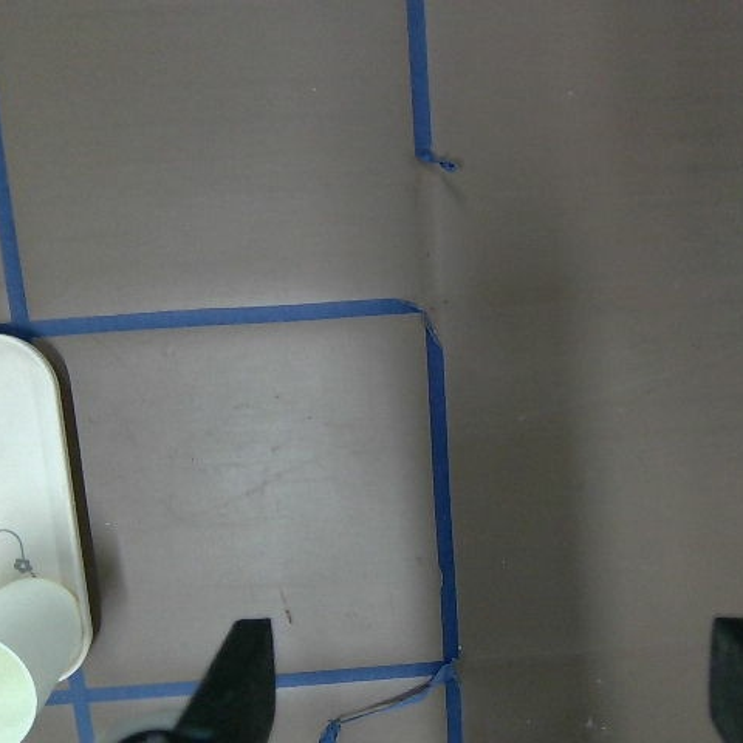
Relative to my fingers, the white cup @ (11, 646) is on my left.
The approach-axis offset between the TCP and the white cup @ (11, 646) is 7.8 inches.
